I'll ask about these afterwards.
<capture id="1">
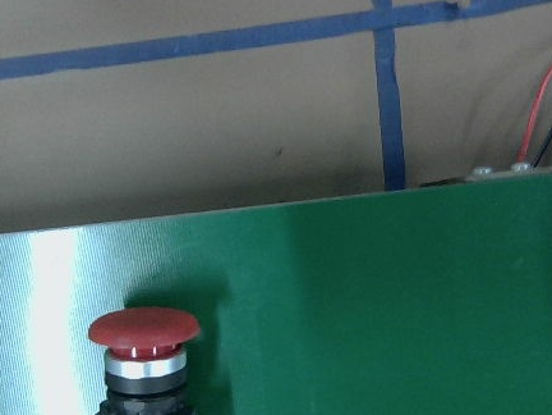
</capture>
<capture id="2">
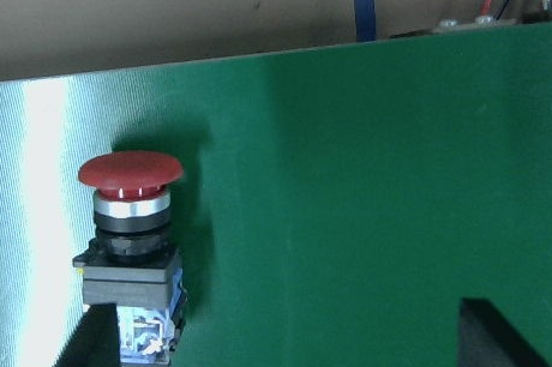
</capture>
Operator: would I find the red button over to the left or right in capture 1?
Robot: left
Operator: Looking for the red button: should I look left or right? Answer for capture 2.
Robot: left
